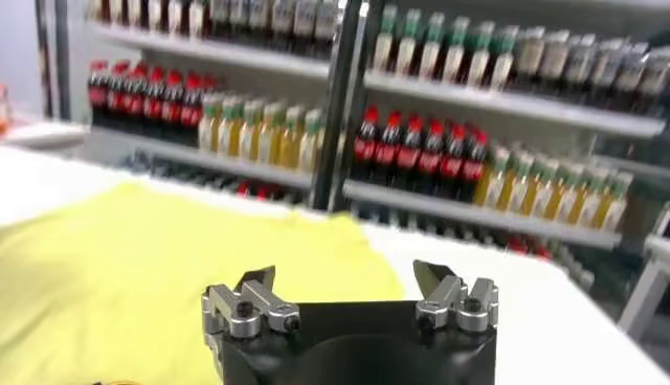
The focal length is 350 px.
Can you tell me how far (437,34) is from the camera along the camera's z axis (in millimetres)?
819

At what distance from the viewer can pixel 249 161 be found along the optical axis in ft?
2.83

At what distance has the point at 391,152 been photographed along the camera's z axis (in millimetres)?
815
